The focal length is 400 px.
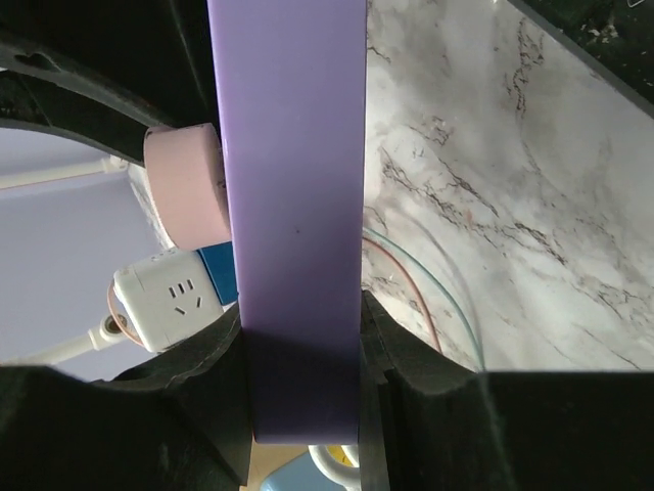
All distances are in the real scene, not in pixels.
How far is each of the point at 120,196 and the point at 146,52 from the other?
2.936ft

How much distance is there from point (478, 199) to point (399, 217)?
2.46 inches

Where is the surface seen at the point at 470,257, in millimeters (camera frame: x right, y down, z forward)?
(83, 4, 235)

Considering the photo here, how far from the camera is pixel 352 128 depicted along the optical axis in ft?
0.27

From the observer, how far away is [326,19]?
0.08 metres

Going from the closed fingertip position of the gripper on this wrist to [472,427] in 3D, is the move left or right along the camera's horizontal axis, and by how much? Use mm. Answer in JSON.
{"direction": "right", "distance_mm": 21}

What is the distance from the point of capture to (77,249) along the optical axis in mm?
794

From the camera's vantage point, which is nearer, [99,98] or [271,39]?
[271,39]

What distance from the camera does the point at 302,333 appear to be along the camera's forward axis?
0.10m

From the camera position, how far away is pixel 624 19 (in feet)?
0.52

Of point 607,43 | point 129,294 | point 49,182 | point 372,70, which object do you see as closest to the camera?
point 607,43

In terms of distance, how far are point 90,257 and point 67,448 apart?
2.888 feet

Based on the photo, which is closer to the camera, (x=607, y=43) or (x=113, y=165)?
(x=607, y=43)

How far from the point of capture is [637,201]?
0.16m

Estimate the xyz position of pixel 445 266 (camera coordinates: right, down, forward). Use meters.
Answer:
(0.073, 0.010, 0.252)

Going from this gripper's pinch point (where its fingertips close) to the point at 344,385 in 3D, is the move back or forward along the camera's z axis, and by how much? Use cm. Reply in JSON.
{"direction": "back", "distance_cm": 4.2}

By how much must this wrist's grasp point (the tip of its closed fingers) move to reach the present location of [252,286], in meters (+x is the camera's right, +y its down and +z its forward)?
(-0.012, -0.010, -0.052)

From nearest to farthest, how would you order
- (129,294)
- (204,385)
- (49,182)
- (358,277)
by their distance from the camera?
(204,385), (358,277), (129,294), (49,182)

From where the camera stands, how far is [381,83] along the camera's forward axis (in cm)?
25.2

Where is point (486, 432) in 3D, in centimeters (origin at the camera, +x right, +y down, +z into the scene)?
(1.4, 1.7, 3.6)

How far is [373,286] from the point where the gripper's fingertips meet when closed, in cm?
17.0

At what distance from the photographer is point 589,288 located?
18.7 cm

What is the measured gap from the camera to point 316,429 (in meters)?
0.11

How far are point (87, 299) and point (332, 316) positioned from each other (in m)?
0.79

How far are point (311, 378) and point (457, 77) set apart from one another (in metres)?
0.18

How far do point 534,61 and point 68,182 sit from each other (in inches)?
37.30
